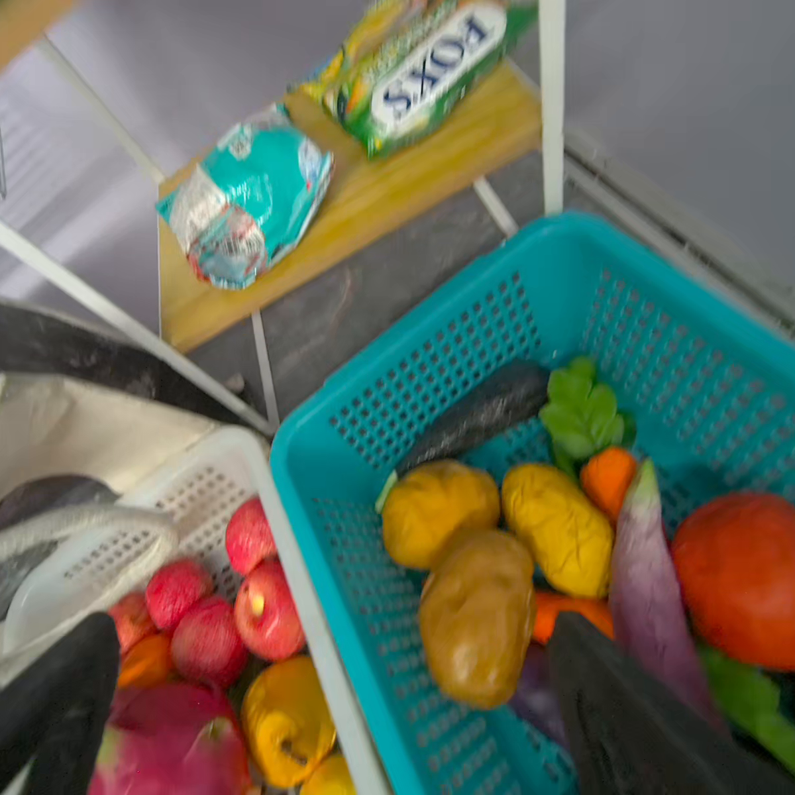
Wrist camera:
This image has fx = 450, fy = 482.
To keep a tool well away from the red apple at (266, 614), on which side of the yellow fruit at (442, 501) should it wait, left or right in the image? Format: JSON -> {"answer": "right"}
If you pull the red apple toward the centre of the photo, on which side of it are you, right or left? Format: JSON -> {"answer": "right"}
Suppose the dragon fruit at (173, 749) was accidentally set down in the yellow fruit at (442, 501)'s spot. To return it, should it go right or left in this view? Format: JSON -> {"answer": "left"}
